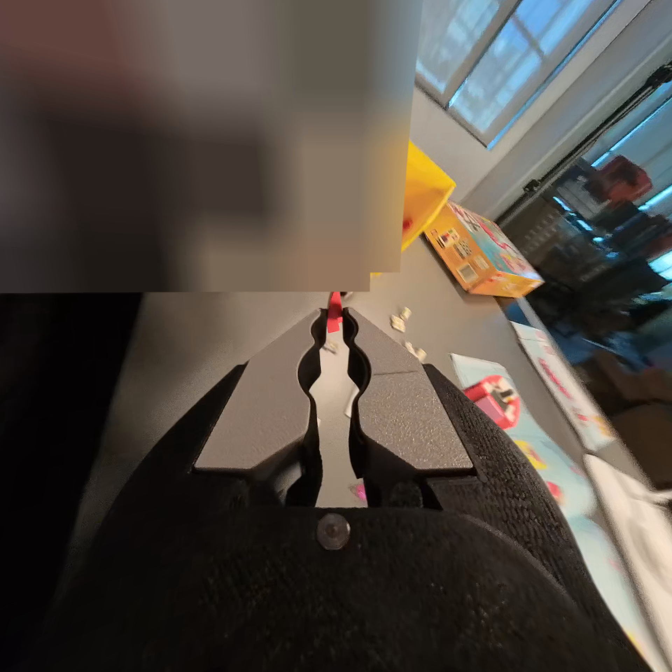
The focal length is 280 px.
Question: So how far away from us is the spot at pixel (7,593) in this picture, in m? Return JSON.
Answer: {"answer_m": 0.106}

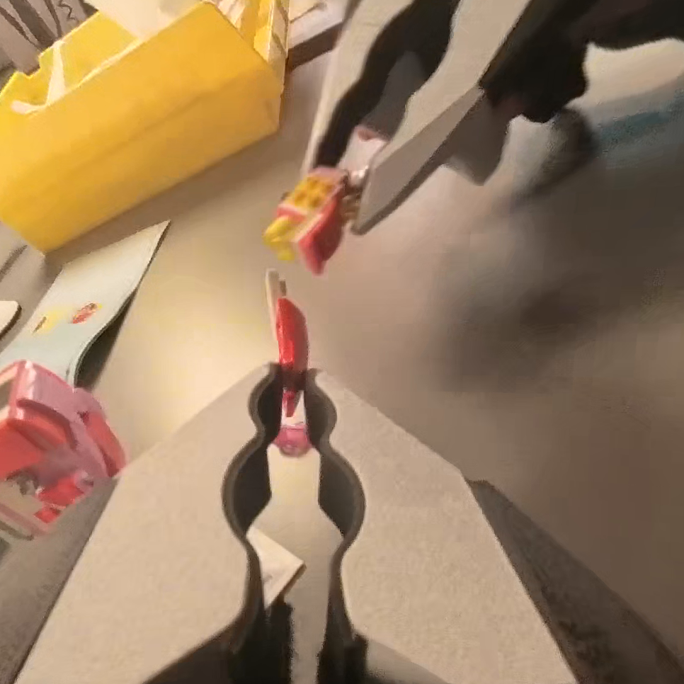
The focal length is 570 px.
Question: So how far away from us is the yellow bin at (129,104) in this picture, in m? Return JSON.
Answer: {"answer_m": 0.457}

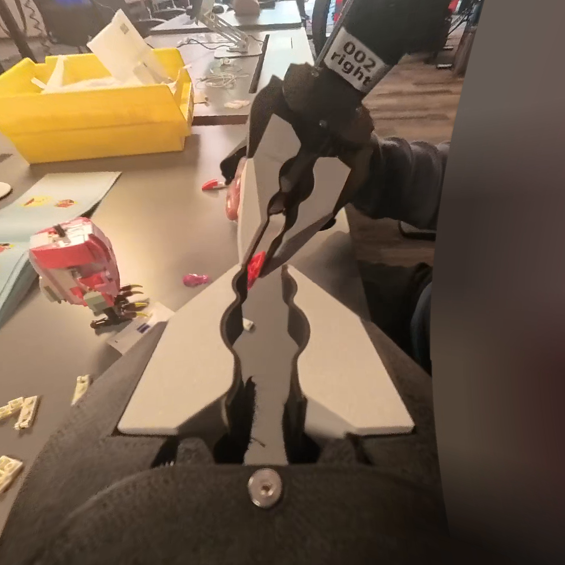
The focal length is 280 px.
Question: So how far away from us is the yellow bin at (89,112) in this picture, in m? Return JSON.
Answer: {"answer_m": 0.428}

